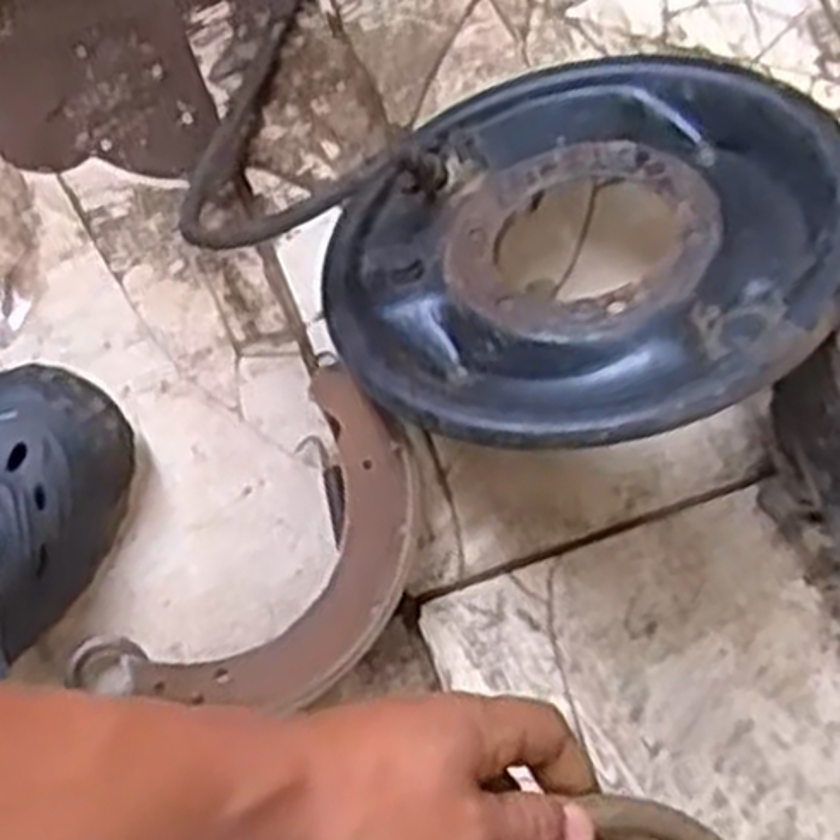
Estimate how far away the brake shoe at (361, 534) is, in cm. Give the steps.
Opposite edges: (345, 368), (74, 687)
Actual size parallel to the image plane ~ 22.6 cm
Size in pixels = sqrt((345 - 74)**2 + (687 - 368)**2) = 419 px
Focal length ~ 1330 px
Distance = focal length * actual size / size in pixels = 1330 * 22.6 / 419 = 71.7 cm
